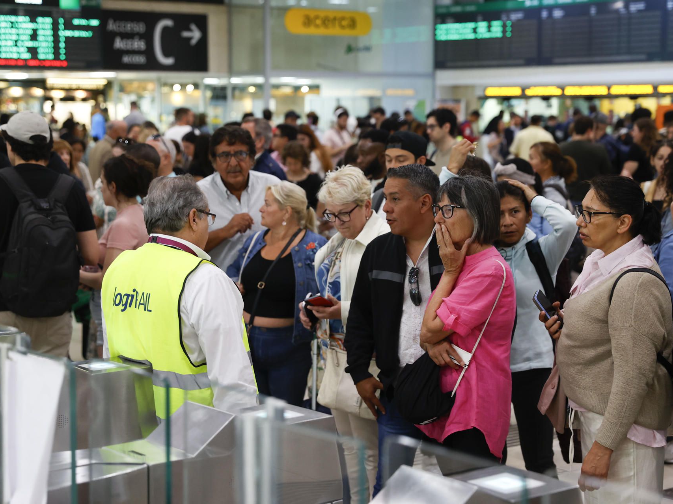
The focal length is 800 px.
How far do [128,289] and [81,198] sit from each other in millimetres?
1540

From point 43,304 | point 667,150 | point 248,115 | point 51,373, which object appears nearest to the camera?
point 51,373

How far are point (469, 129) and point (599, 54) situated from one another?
276cm

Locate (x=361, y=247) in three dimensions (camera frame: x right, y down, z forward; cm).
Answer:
(10, -2, 325)

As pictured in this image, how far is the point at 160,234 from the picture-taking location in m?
2.44

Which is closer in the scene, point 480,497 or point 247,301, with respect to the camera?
point 480,497

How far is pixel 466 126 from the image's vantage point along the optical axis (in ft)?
38.7

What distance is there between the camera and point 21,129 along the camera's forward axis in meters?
3.55

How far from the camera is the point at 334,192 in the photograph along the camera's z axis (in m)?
3.26

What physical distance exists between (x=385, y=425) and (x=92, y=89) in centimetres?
1284

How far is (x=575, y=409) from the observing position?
8.31 ft

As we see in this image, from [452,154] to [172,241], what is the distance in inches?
71.7

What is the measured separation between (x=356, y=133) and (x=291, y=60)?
332 cm

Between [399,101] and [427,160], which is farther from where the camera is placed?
[399,101]

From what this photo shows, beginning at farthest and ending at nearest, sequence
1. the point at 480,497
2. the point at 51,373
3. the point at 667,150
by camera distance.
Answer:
the point at 667,150, the point at 51,373, the point at 480,497

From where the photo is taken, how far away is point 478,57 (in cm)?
1433

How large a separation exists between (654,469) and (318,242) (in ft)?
5.94

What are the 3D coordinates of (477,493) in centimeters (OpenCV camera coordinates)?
(22, 37, 123)

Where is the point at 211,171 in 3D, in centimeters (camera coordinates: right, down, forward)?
(-90, -57, 570)

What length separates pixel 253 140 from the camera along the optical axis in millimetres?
4340

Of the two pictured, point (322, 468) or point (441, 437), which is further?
point (441, 437)

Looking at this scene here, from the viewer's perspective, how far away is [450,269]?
99.2 inches

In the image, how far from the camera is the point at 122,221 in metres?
3.83
